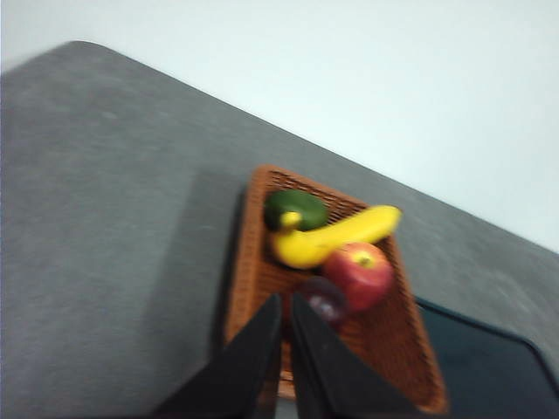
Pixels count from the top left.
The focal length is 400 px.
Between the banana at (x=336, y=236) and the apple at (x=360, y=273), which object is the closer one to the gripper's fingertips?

apple

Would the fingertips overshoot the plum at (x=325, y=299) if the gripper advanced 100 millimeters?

No

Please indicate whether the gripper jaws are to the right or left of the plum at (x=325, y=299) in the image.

left

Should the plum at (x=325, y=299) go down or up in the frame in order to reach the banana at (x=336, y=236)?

up

